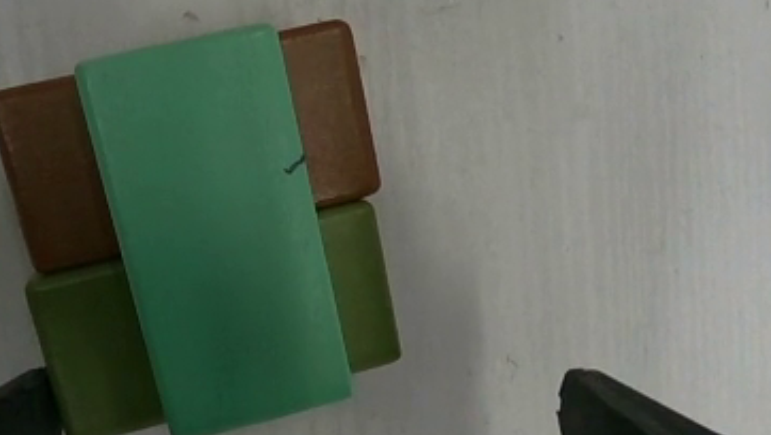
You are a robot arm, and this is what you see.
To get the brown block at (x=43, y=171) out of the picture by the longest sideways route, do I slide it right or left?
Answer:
Right.
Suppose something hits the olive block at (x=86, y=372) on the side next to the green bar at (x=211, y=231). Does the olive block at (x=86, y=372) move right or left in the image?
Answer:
Left.
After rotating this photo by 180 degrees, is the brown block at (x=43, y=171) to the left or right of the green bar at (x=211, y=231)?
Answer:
Right.
